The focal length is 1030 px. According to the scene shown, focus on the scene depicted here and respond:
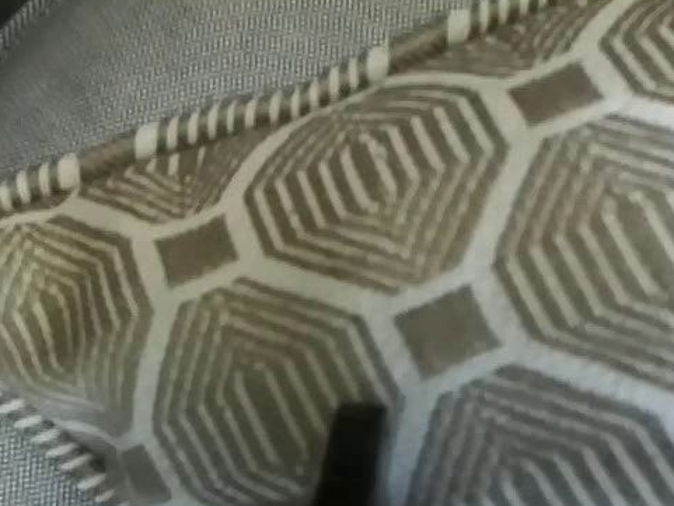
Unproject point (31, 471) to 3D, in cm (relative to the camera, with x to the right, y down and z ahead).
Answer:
(-7.4, 5.4, 25.7)

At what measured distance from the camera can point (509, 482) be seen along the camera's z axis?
163 mm

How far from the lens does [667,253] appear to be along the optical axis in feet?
0.539

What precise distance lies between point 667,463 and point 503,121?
6.6 cm

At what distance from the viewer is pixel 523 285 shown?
0.556ft

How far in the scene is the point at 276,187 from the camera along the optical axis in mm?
192

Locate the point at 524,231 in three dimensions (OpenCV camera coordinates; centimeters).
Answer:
(3.2, -0.4, 17.2)

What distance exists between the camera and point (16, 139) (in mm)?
267

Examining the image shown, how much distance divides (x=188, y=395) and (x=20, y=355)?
0.122ft

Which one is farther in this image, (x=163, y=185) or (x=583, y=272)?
(x=163, y=185)

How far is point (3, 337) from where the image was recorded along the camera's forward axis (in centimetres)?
19.9

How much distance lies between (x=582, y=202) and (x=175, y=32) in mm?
134

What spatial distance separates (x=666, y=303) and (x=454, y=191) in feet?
0.136

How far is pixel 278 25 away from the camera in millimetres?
269

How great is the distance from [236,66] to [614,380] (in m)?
0.143

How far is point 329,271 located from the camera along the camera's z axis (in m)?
0.180

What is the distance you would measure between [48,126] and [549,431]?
159mm

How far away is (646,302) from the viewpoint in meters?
0.163

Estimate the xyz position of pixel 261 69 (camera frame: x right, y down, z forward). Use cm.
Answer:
(-1.8, -4.6, 26.8)

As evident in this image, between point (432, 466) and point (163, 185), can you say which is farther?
point (163, 185)
